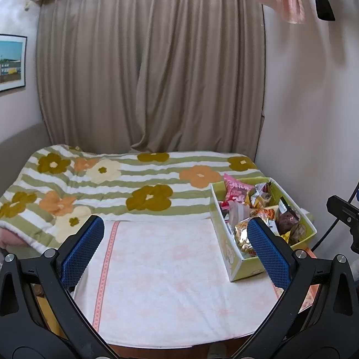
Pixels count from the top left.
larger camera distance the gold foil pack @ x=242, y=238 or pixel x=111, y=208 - Pixel x=111, y=208
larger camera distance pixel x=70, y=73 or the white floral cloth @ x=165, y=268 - Pixel x=70, y=73
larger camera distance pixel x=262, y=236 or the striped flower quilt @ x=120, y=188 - The striped flower quilt @ x=120, y=188
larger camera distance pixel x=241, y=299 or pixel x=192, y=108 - Pixel x=192, y=108
